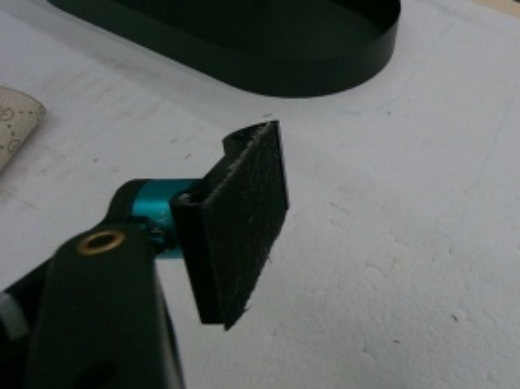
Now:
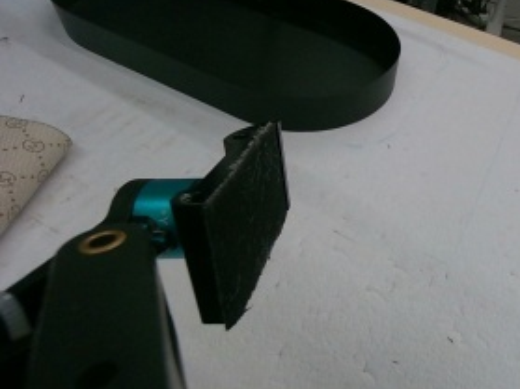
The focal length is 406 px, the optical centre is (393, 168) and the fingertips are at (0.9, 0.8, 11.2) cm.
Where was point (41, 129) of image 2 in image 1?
[10, 95]
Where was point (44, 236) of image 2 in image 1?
[18, 210]
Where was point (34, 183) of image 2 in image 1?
[4, 153]
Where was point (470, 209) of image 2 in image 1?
[475, 179]
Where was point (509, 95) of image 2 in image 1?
[516, 59]
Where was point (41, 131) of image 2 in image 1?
[10, 97]
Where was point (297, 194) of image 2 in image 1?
[291, 164]
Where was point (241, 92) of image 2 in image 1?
[231, 56]
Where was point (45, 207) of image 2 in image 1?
[19, 180]
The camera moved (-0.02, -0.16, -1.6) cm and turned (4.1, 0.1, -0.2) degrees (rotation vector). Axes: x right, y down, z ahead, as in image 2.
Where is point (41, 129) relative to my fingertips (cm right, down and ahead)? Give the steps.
Same point in image 1: (10, 95)
Lens distortion: small
With the camera's turn undone = (10, 95) rotated by (-4.1, -0.1, 0.2) degrees = (13, 123)
Parallax in x = 13 - 41 = -28 px
Pixels from centre = 13 - 393 = -380 px
Depth = (focal length * move right - pixels from centre * move ahead) / parallax = (406 * (-0.02) - (-380) * (-1.6)) / (-28) = (-8.12 - 608) / (-28) = -616.12 / (-28) = 22.0 cm
Right of the camera ≈ -19.3 cm
Down from the camera ≈ -2.2 cm
Offset = (right, down, depth) - fingertips = (-19.3, -2.2, 22.0) - (0.9, 0.8, 11.2) = (-20.2, -3.0, 10.8) cm
Is that point where the fingertips would close? no
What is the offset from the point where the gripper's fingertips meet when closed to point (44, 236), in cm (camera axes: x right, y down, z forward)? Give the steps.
Same point in image 1: (18, 210)
Lens distortion: small
With the camera's turn undone = (18, 210) rotated by (-4.1, -0.1, 0.2) degrees = (13, 238)
Parallax in x = 13 - 44 = -31 px
Pixels from centre = 13 - 393 = -380 px
Depth = (focal length * move right - pixels from centre * move ahead) / parallax = (406 * (-0.02) - (-380) * (-1.6)) / (-31) = (-8.12 - 608) / (-31) = -616.12 / (-31) = 19.9 cm
Right of the camera ≈ -17.3 cm
Down from the camera ≈ 3.4 cm
Offset = (right, down, depth) - fingertips = (-17.3, 3.4, 19.9) - (0.9, 0.8, 11.2) = (-18.2, 2.6, 8.7) cm
Is that point where the fingertips would close? no
